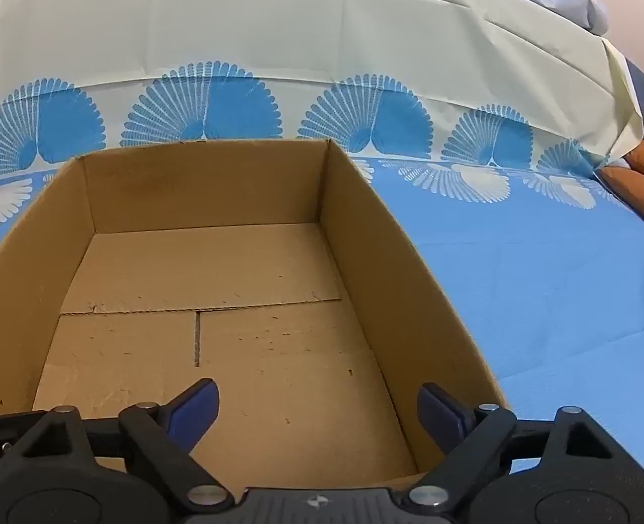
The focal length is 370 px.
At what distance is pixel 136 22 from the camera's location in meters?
0.466

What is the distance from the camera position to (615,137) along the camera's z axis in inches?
32.72

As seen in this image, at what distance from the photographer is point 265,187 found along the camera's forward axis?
1.300 feet

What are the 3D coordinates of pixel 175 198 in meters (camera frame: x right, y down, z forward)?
(-0.157, -0.071, 0.380)

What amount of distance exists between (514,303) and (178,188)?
0.394 meters

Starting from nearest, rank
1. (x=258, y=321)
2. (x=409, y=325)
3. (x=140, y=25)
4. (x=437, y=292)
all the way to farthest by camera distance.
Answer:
1. (x=437, y=292)
2. (x=409, y=325)
3. (x=258, y=321)
4. (x=140, y=25)

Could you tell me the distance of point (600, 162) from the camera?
841 millimetres

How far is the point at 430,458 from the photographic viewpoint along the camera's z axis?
191 millimetres

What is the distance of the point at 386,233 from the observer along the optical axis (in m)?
0.259

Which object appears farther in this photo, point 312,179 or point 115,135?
point 115,135

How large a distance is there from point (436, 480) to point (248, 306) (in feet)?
0.893

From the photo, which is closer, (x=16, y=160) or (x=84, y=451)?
(x=84, y=451)

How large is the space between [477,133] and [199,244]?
24.73 inches

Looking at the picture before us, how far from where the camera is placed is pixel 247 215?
0.411m

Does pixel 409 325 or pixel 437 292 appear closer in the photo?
pixel 437 292

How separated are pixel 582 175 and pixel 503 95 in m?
0.377

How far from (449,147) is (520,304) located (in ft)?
1.441

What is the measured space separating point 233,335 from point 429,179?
481 millimetres

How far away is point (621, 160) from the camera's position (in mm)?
816

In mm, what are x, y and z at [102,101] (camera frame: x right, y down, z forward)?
(-356, -272, 502)

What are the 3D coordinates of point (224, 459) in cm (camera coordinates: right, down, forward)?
(-6.0, 12.1, 20.4)

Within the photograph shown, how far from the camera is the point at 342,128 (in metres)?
0.651

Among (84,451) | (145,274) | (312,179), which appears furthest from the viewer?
(312,179)
